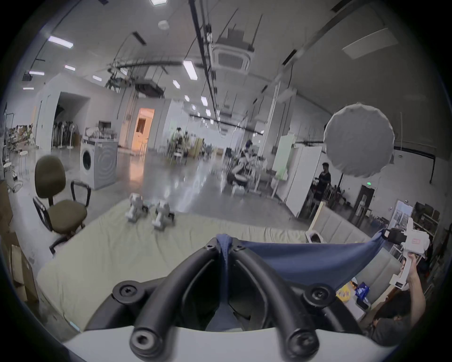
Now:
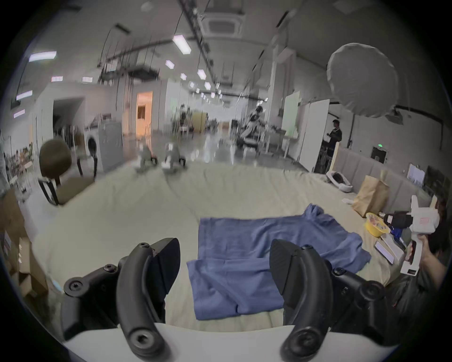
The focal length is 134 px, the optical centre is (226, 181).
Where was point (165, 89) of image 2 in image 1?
[167, 109]
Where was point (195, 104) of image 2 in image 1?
[194, 127]
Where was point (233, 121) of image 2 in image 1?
[227, 149]
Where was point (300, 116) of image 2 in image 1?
[292, 158]
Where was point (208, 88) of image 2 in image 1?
[209, 114]
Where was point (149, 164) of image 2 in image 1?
[140, 212]
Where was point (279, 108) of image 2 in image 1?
[273, 145]
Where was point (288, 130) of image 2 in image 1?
[279, 171]
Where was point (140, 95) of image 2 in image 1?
[142, 110]
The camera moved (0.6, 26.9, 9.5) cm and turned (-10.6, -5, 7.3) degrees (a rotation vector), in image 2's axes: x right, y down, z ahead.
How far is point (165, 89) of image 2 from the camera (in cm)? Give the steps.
Same point in image 1: (167, 109)
Lens distortion: too large to triangulate
Depth ~ 525.4 cm
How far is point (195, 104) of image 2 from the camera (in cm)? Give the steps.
Same point in image 1: (194, 127)
Lens distortion: too large to triangulate
Depth ~ 618.4 cm
